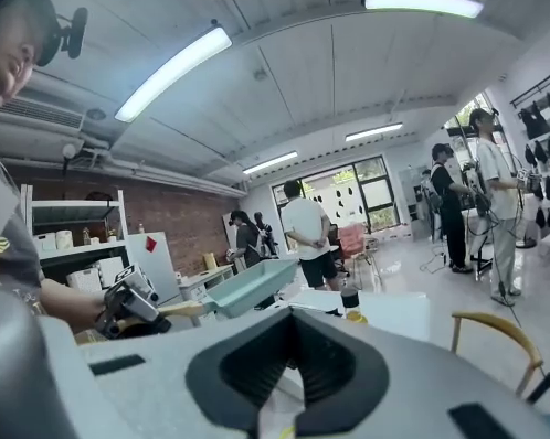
| depth reading for point column 443, row 310 | 1.03 meters |
| point column 231, row 156 camera depth | 3.42 meters |
| real distance point column 391, row 197 to point column 326, row 120 | 2.86 meters |
| point column 391, row 197 or point column 326, row 120 in front | point column 326, row 120 |
| line length point column 231, row 156 to point column 350, row 205 | 3.23 meters |
